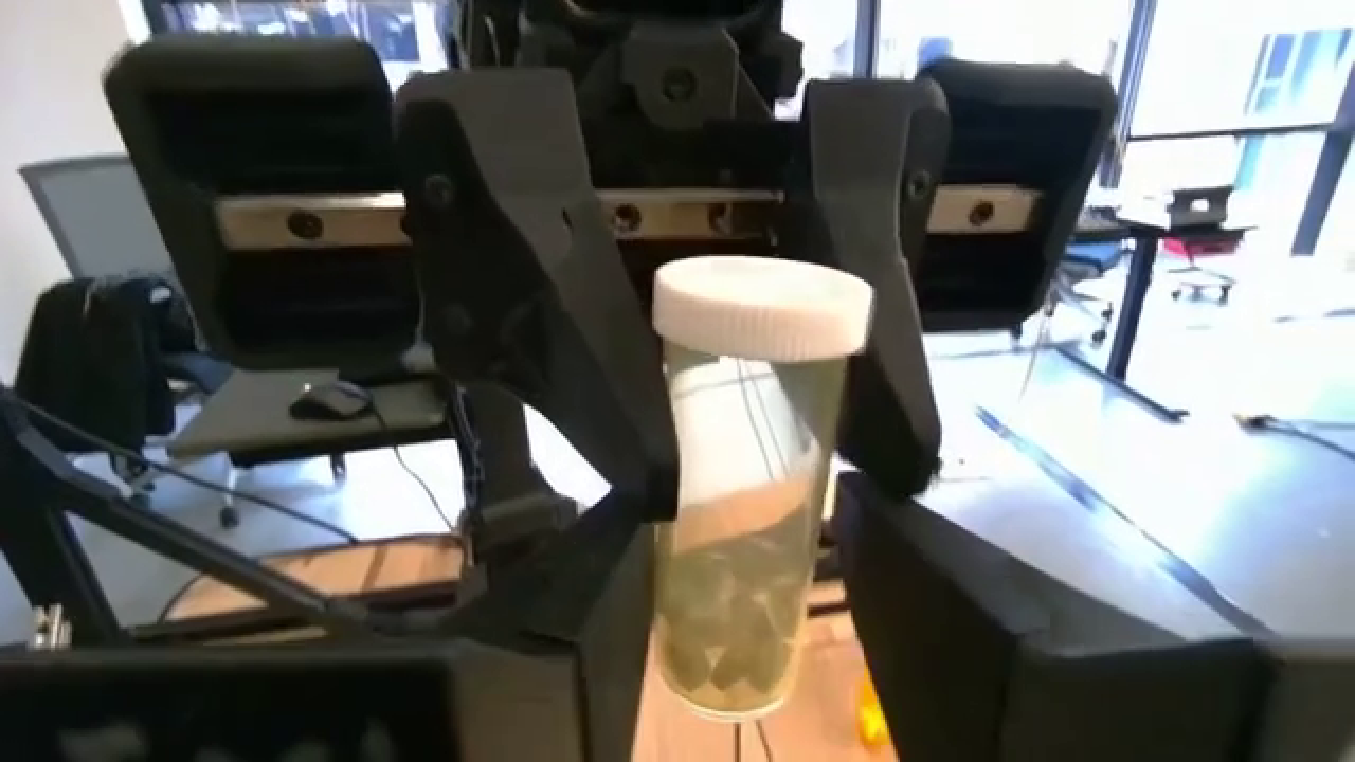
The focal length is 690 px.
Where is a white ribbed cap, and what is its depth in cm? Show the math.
Location: (754, 307)
Opposite edges: (655, 300), (868, 318)
Size in the image = √((868 − 655)² + (318 − 300)²) = 214 px
Physical size ≈ 2.7 cm
Depth = focal length × physical size / size in the image = 690 × 2.7 / 214 = 8.7 cm
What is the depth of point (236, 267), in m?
0.144
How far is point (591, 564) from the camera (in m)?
0.074
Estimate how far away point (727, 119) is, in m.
0.141
